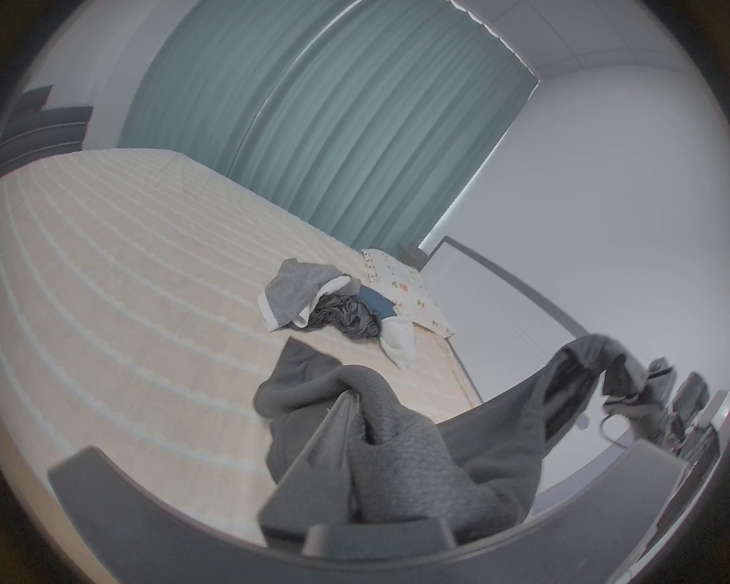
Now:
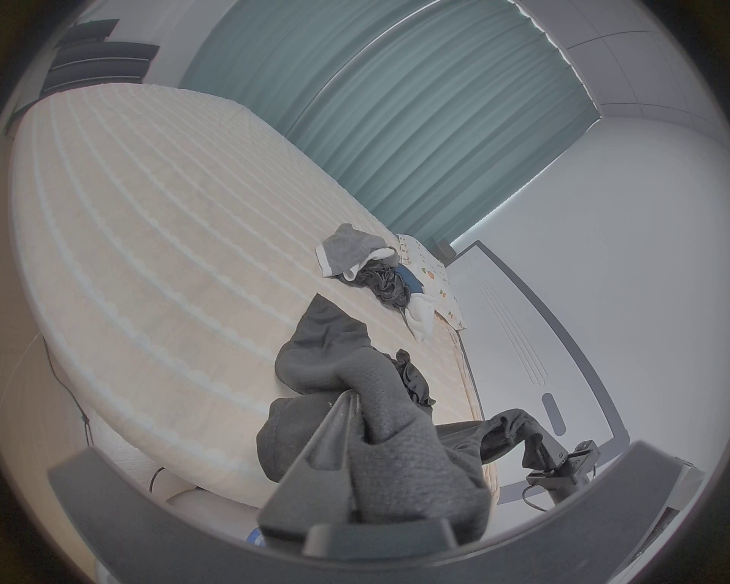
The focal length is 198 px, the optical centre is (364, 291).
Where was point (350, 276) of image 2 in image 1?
[302, 322]
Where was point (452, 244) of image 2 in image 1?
[420, 246]
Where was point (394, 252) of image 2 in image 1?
[350, 279]
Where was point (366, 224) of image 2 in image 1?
[323, 249]
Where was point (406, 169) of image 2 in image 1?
[356, 181]
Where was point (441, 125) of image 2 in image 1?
[383, 128]
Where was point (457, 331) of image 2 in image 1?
[447, 338]
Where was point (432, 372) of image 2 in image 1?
[426, 401]
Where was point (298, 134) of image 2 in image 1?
[240, 169]
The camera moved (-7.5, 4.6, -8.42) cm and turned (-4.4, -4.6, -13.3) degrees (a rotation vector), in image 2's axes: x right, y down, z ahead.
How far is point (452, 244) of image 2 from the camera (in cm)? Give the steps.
In image 1: (420, 246)
Lens distortion: small
Corrected for the turn = (420, 246) rotated by (4.4, 4.6, 13.3) degrees = (450, 245)
Parallax in x = 450 - 452 = -2 px, too small to triangulate
Depth by eye: about 170.8 cm
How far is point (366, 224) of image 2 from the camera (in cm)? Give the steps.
In image 1: (323, 249)
Lens distortion: small
Corrected for the turn = (323, 249) rotated by (4.4, 4.6, 13.3) degrees = (351, 227)
Parallax in x = 351 - 366 = -15 px
Pixels from centre = 351 - 364 = -13 px
Depth = (focal length * move right - pixels from centre * move ahead) / parallax = (198 * (-7.5) - (-13) * (-8.42)) / (-15) = (-1485 - 109.46) / (-15) = -1594.46 / (-15) = 106.3 cm
